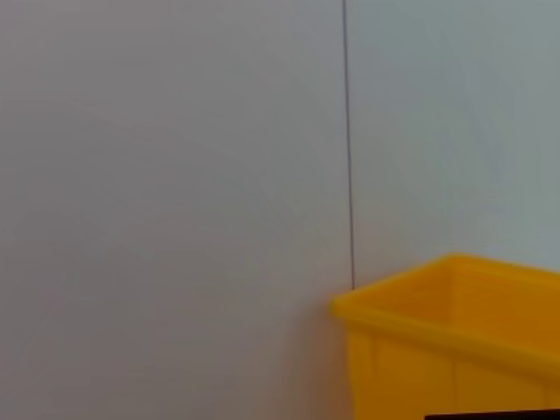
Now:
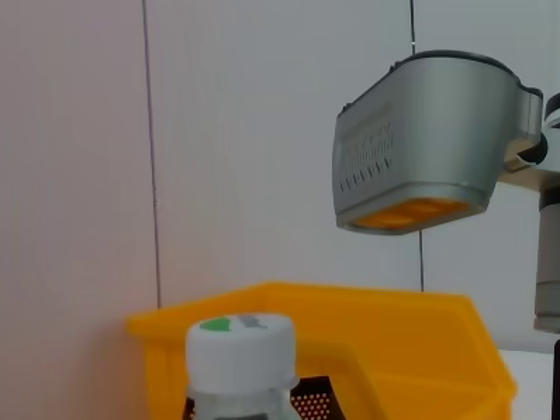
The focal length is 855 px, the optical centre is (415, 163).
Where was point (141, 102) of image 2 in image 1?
[340, 72]
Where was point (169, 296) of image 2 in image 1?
[362, 270]
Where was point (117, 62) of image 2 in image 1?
[319, 33]
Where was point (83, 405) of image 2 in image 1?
[288, 383]
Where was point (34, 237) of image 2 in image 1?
[246, 223]
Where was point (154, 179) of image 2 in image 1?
[350, 152]
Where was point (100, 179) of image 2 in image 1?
[303, 158]
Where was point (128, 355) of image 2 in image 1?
[326, 331]
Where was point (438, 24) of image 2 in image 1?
out of view
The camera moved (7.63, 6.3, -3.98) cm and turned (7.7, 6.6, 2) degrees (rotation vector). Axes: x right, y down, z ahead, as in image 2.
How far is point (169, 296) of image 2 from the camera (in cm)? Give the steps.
Same point in image 1: (362, 270)
Lens distortion: small
Without the rotation = (362, 270) rotated by (-7.7, -6.6, -2) degrees = (265, 396)
Shift in y = 396 − 296 = 100 px
Pixels from centre = 396 − 163 = 233 px
Depth = (focal length × move down − pixels from centre × move ahead) / shift = (855 × 6.3 − 233 × (-3.98)) / 100 = (5386.5 − (-927.34)) / 100 = 6313.84 / 100 = 63.1 cm
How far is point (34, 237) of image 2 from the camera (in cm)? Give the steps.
Same point in image 1: (246, 223)
Lens distortion: small
Without the rotation = (246, 223) rotated by (-7.7, -6.6, -2) degrees = (141, 352)
Shift in y = 352 − 237 = 115 px
Pixels from centre = 352 − 163 = 189 px
Depth = (focal length × move down − pixels from centre × move ahead) / shift = (855 × 6.3 − 189 × (-3.98)) / 115 = (5386.5 − (-752.22)) / 115 = 6138.72 / 115 = 53.4 cm
